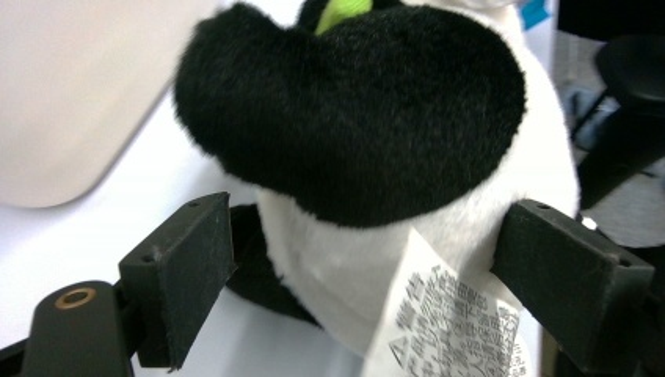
Which one is farther, camera-wise: point x=154, y=90 or point x=345, y=288?

Point x=154, y=90.

i need the depth for the printed white care label at x=447, y=313
Measure in mm.

107 mm.

Tell me: point x=93, y=242 or point x=413, y=90, which is nearer the camera?

Point x=413, y=90.

Looking at this photo, is point x=54, y=117 farther from the camera than point x=559, y=336? True or false?

True.

If you stretched a string from point x=413, y=90 straight to the printed white care label at x=447, y=313, how long would it be? Measure in mm.

70 mm.

